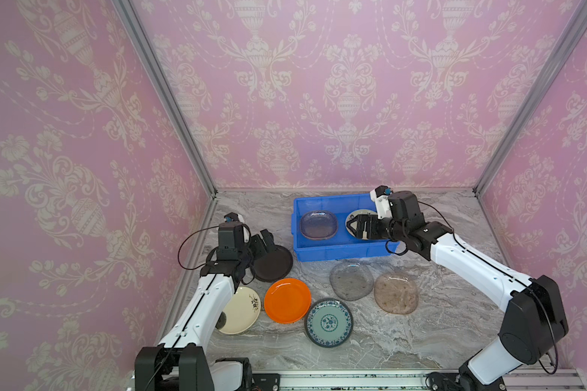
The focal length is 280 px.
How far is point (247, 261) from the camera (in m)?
0.721
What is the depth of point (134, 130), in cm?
79.5
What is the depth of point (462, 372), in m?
0.684
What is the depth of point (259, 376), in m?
0.772
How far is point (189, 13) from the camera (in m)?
0.764
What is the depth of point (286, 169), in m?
1.190
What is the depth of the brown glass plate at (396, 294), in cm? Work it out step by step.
Opposite edges: (374, 294), (418, 294)
True span ≈ 14.7 cm
Span in the image = 418 - 374 = 44 px
Depth = focal length * true span / span in the image = 280 * 14.7 / 44 = 93.5 cm
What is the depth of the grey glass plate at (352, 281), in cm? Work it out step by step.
Opposite edges: (330, 281), (373, 281)
True span ≈ 14.9 cm
Span in the image = 373 - 330 = 43 px
Depth = focal length * true span / span in the image = 280 * 14.9 / 43 = 97.0 cm
